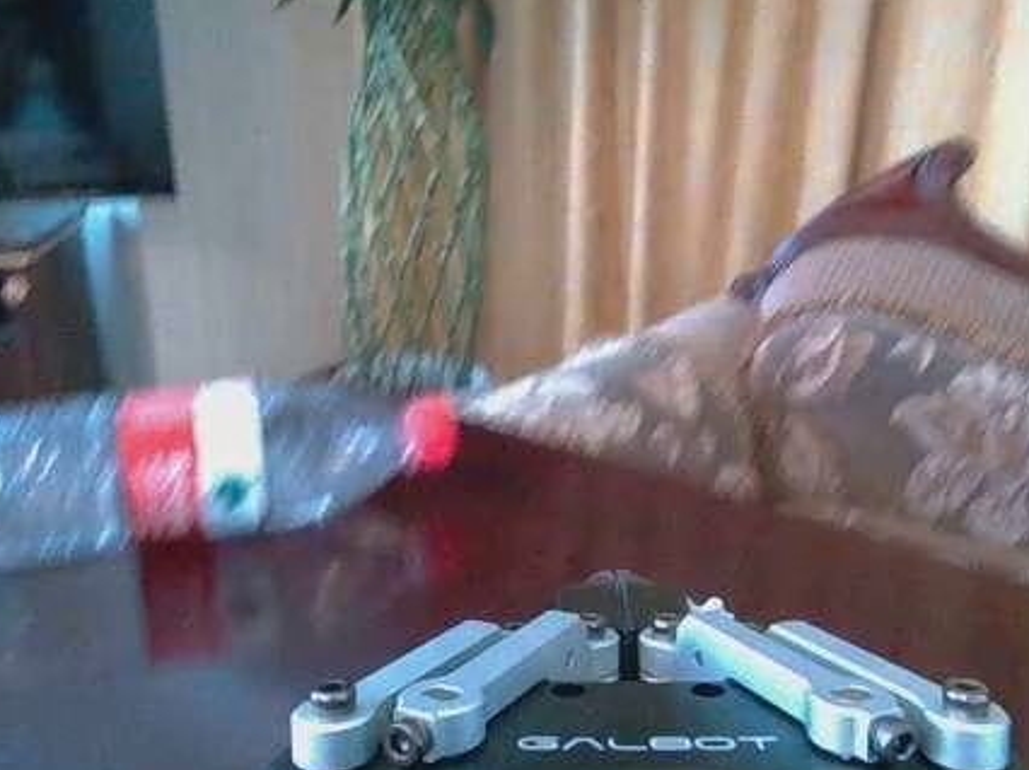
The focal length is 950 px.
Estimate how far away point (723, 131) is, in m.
2.235
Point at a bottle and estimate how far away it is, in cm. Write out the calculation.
Pixel: (73, 479)
Edge pixels: (189, 389), (210, 538)
Span in pixels = sqrt((210 - 189)^2 + (538 - 389)^2) = 150 px
True span: about 6.5 cm
Depth = focal length * true span / span in pixels = 950 * 6.5 / 150 = 41.2 cm
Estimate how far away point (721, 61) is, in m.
2.183
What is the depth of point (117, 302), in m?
2.307
